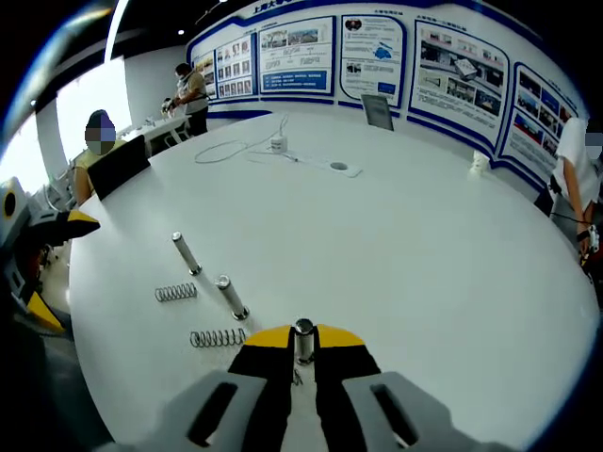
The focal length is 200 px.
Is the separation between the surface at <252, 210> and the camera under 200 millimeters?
Nope.
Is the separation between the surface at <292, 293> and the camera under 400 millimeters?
Yep.
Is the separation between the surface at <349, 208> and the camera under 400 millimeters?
Yep.
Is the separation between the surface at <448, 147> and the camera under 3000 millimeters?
Yep.
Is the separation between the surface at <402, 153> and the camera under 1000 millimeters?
Yep.
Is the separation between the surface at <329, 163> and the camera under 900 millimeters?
Yep.
